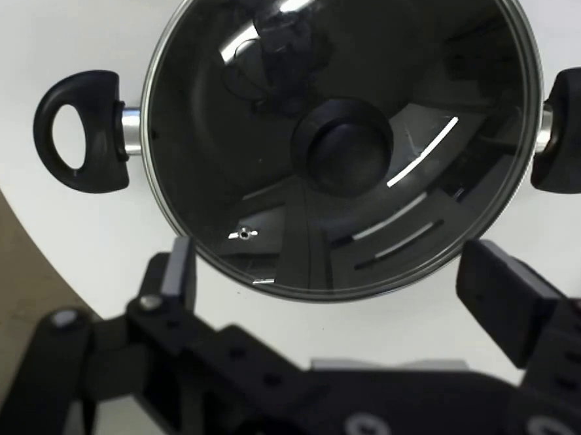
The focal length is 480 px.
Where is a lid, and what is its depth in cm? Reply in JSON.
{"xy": [341, 100], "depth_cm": 27.6}
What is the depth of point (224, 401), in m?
0.090
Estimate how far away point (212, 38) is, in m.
0.341
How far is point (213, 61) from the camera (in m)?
0.364
